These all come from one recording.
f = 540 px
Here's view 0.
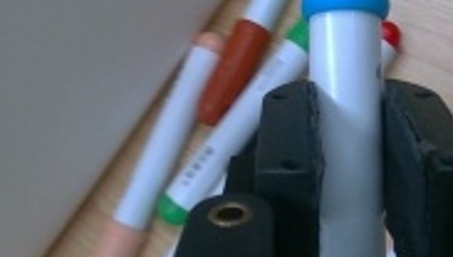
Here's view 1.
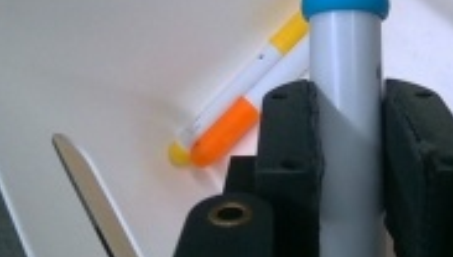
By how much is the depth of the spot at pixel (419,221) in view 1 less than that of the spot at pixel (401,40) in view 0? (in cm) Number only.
14.3
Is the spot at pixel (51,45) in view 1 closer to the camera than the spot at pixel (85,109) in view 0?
no
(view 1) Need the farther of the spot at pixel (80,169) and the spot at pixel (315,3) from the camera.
spot at pixel (80,169)
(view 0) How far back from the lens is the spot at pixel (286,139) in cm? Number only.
8.0
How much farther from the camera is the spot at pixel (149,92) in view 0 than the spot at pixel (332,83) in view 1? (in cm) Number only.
14.2
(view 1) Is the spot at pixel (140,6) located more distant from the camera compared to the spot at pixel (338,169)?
yes
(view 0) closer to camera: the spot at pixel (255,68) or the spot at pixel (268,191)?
spot at pixel (268,191)
